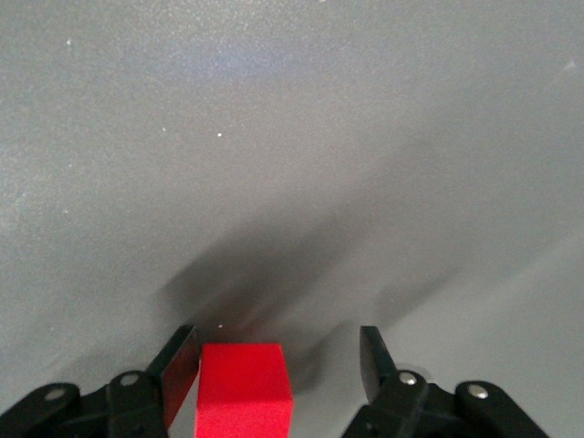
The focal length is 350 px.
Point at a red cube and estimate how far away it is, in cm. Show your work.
Pixel: (243, 391)
Opposite edges: (198, 390), (291, 390)
Size in the image = 291 − 198 = 93 px
Physical size ≈ 3.3 cm
Distance = focal length × physical size / size in the image = 350 × 3.3 / 93 = 12.4 cm
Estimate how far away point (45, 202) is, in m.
0.124
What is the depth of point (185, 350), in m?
0.139
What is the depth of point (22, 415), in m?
0.094
